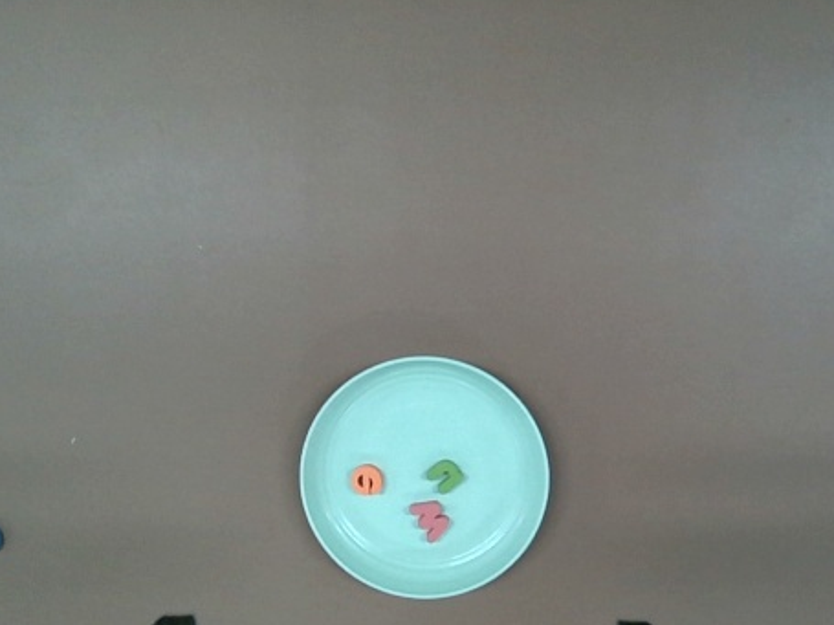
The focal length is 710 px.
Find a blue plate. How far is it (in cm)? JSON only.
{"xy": [407, 416], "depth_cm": 57.7}
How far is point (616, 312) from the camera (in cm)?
56.9
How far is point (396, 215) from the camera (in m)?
0.56
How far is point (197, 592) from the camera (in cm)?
60.8
